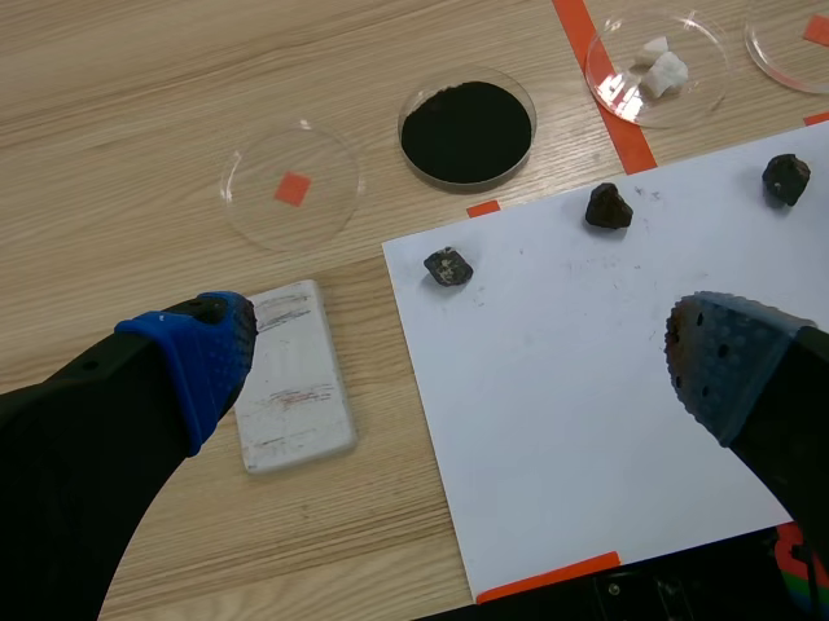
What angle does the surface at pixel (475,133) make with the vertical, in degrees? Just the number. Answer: 88
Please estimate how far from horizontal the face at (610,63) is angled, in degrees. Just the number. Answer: 1
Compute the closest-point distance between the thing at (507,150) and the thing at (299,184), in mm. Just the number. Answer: 29
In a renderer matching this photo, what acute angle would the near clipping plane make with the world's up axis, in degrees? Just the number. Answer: 72
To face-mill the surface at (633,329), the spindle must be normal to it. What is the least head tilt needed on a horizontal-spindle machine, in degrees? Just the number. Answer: 90
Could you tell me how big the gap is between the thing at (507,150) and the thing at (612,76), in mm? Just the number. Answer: 39
